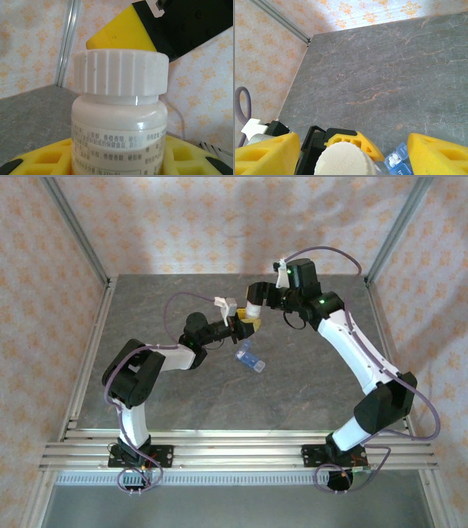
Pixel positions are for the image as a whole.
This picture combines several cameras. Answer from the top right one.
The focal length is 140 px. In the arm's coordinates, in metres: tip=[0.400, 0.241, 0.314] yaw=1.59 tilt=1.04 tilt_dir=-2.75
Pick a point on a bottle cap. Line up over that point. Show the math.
Bottle cap: pixel (344, 160)
Spot straight below the gripper: (423, 153)
Gap right in the picture ≈ -0.014 m
Gap up in the picture ≈ -0.013 m
Picture right, in the arm's axes = (cos(yaw), sin(yaw)) = (cos(1.59), sin(1.59)) = (-0.019, 1.000)
Picture up, in the arm's axes = (-sin(yaw), cos(yaw)) = (-1.000, -0.019)
Move = gap right * picture right + gap up * picture up = -0.014 * (-0.019, 1.000) + (-0.013) * (-1.000, -0.019) = (0.013, -0.014) m
Goal = tip + move = (0.400, 0.241) + (0.013, -0.014) = (0.413, 0.227) m
Length of the move = sqrt(0.013^2 + (-0.014)^2) = 0.019 m
Lined up to begin with (within 0.02 m)? 0.019 < 0.02, so yes
